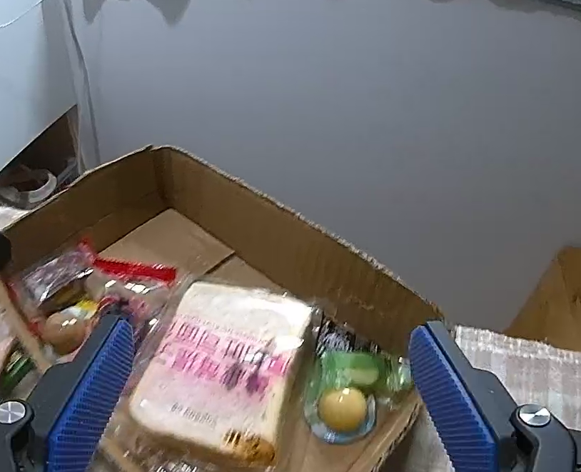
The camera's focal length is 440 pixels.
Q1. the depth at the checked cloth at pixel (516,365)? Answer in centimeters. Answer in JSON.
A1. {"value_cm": 27.1}

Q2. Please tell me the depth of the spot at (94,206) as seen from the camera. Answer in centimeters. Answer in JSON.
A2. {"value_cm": 30.6}

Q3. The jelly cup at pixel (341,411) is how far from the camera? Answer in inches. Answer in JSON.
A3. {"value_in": 8.9}

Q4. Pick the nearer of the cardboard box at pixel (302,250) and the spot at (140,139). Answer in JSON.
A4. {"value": "cardboard box at pixel (302,250)"}

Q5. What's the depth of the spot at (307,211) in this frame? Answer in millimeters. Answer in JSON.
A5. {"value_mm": 799}

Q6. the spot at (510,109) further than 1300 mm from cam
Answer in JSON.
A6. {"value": false}

